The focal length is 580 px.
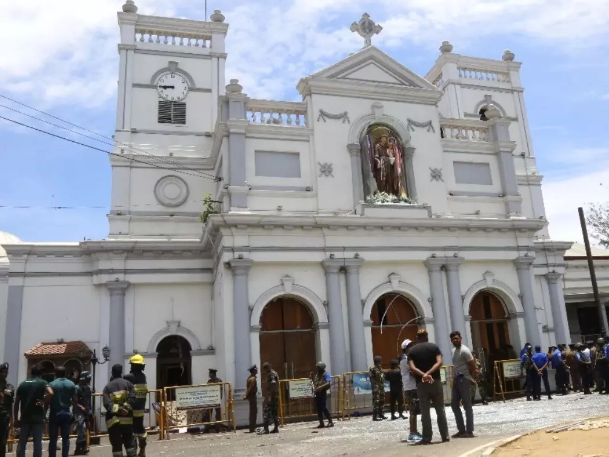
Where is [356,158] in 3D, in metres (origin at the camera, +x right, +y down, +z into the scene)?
(1.91, -2.59, 21.30)

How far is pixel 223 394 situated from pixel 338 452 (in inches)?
318

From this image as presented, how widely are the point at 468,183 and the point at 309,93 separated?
728cm

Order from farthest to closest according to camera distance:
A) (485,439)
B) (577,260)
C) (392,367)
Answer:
(577,260), (392,367), (485,439)

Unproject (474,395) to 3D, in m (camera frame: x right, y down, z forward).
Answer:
(5.60, 5.49, 18.88)

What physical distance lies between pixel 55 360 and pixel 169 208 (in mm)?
7063

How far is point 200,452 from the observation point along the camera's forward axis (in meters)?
11.3

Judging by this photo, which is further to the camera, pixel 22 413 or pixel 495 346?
pixel 495 346

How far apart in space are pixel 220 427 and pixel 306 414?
2.77m

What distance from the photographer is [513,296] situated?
21.6 metres

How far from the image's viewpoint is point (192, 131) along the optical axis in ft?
81.5

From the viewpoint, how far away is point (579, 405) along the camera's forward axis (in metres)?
15.1

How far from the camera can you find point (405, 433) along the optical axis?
37.9 feet

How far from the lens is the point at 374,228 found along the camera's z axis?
20.2m

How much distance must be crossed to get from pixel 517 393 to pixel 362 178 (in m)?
9.54

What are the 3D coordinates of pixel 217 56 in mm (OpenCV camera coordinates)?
(-3918, -7774, 26112)

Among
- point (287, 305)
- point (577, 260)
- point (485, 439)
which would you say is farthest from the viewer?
point (577, 260)

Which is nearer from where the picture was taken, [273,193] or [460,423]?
[460,423]

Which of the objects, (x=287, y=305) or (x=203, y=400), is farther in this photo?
(x=287, y=305)

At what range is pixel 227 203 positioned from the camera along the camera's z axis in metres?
19.5

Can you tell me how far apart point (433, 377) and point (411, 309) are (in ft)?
38.2

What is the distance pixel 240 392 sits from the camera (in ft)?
57.2

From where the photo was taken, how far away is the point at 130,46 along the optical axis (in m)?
25.0
